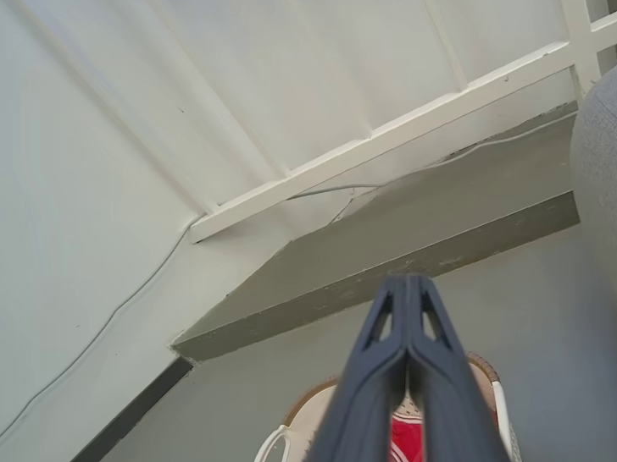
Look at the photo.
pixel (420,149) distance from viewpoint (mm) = 981
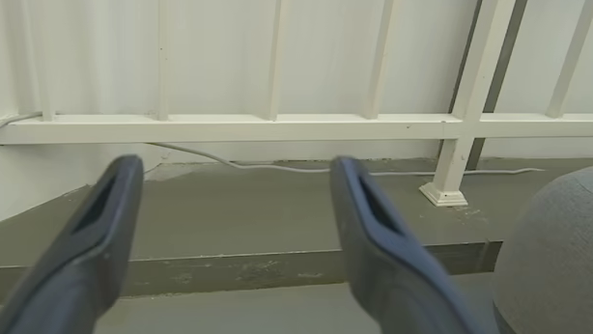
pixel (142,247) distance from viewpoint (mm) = 757
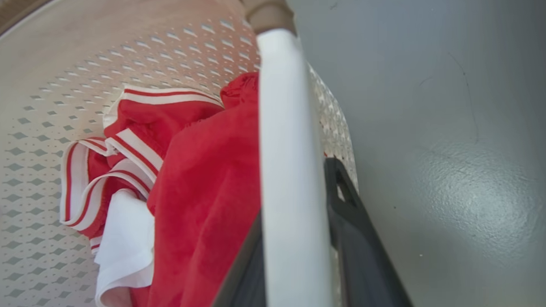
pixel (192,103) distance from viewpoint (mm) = 213
